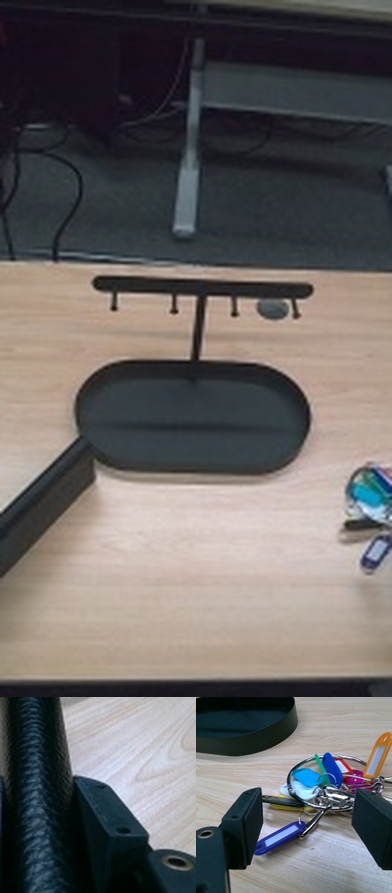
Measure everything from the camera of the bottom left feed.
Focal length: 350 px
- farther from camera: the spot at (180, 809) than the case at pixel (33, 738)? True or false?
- True.
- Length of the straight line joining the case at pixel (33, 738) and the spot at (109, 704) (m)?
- 0.168 meters.
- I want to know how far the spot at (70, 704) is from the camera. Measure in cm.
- 26.6 centimeters.
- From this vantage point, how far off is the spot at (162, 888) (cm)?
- 6.9 centimeters.
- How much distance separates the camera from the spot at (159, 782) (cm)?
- 22.6 centimeters.
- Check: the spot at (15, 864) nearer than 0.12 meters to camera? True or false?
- True.
